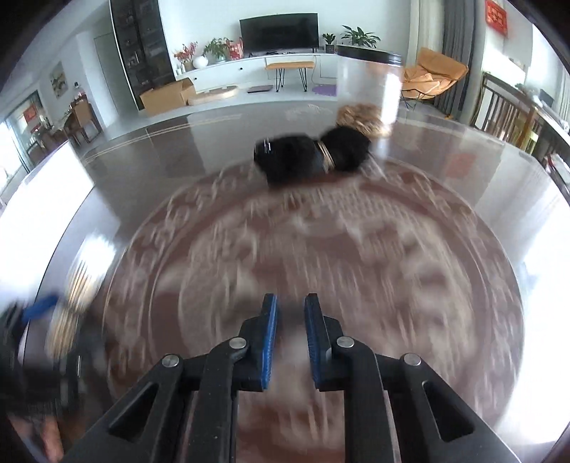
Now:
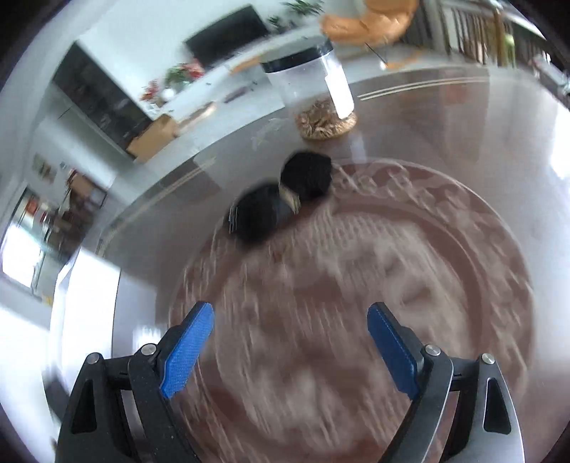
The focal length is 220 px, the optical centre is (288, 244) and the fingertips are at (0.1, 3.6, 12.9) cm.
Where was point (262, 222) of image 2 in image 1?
[301, 160]
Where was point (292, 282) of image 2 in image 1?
[306, 231]
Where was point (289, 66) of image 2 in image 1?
[362, 58]
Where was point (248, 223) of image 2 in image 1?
[285, 155]
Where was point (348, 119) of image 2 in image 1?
[387, 127]
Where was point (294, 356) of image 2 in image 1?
[291, 310]
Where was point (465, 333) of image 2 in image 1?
[472, 327]
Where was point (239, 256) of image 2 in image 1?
[246, 196]
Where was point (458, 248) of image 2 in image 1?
[468, 253]
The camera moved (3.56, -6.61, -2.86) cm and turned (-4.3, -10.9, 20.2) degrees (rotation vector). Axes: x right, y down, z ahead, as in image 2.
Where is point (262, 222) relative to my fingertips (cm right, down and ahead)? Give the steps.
Match in image 1: (301, 160)
Lens distortion: small
Corrected for the turn = (301, 160) rotated by (4.3, 10.9, -20.2) degrees = (309, 132)
Disparity in y = 132 - 222 = -90 px
Pixels from centre = 132 - 244 = -112 px
Depth = (focal length × move down - pixels from centre × move ahead) / disparity = (220 × (-6.61) - (-112) × (-2.86)) / (-90) = (-1454.2 - 320.32) / (-90) = -1774.52 / (-90) = 19.7 cm
Right of the camera = (x - centre x) × depth / focal length = (262 - 288) × 19.7 / 220 = -2.3 cm
Down from the camera = (y - centre y) × depth / focal length = (222 - 244) × 19.7 / 220 = -2.0 cm
From the fingertips = (right, down, depth) - fingertips = (-2.3, -2.0, 19.7) - (0.1, 3.6, 12.9) = (-2.4, -5.6, 6.8) cm
Between the fingers? no
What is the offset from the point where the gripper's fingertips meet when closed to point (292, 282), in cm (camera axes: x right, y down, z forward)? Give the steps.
Match in image 1: (306, 231)
Lens distortion: small
Corrected for the turn = (306, 231) rotated by (4.3, 10.9, -20.2) degrees = (340, 201)
Disparity in y = 201 - 282 = -81 px
Pixels from centre = 201 - 244 = -43 px
Depth = (focal length × move down - pixels from centre × move ahead) / disparity = (220 × (-6.61) - (-43) × (-2.86)) / (-81) = (-1454.2 - 122.98) / (-81) = -1577.18 / (-81) = 19.5 cm
Right of the camera = (x - centre x) × depth / focal length = (292 - 288) × 19.5 / 220 = 0.4 cm
Down from the camera = (y - centre y) × depth / focal length = (282 - 244) × 19.5 / 220 = 3.4 cm
From the fingertips = (right, down, depth) - fingertips = (0.4, 3.4, 19.5) - (0.1, 3.6, 12.9) = (0.3, -0.2, 6.6) cm
Between the fingers? no
